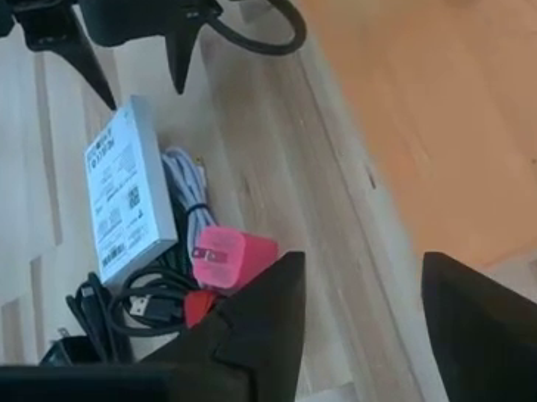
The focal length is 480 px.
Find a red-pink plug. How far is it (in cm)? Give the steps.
Location: (235, 255)
Edges: (225, 289), (241, 231)
Size in pixels = √((241 − 225)² + (289 − 231)²) = 60 px
Real size ≈ 3.4 cm
Distance from the camera = focal length × real size ÷ size in pixels = 480 × 3.4 ÷ 60 = 27.2 cm
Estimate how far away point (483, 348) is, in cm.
7.6
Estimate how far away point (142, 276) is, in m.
0.324
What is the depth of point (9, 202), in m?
0.451
